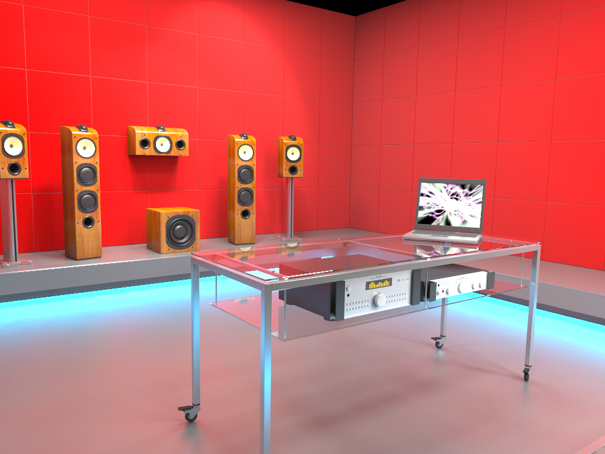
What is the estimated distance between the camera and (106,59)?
4588 mm

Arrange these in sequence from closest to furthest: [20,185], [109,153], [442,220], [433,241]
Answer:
[433,241] → [442,220] → [20,185] → [109,153]

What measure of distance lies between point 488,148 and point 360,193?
1.80 meters

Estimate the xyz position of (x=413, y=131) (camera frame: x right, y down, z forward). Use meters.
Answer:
(1.18, -1.01, 5.53)

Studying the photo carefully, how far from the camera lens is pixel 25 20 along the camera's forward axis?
419cm

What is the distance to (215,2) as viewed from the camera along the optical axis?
5119 mm

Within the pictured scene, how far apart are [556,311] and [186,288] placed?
9.29 ft

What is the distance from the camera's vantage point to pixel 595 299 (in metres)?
3.34

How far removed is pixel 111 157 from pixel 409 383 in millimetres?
3410

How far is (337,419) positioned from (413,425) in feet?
1.02

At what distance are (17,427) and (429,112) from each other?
14.9ft

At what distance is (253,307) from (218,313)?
1647mm

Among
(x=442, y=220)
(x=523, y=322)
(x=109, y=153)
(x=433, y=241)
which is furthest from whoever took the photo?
(x=109, y=153)

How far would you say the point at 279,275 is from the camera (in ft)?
5.45

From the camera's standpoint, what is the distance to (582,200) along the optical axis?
4159 millimetres

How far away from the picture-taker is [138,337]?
3096mm

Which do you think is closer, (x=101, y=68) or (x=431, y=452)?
(x=431, y=452)

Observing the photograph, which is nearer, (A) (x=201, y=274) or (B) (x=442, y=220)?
(B) (x=442, y=220)

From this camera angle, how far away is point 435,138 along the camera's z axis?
5306 millimetres

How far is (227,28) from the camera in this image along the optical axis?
522cm

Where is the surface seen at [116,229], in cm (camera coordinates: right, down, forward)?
(-171, 2, 480)

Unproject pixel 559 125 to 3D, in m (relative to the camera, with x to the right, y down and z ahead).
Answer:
(2.09, -0.83, 4.27)

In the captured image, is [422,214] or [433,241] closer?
[433,241]
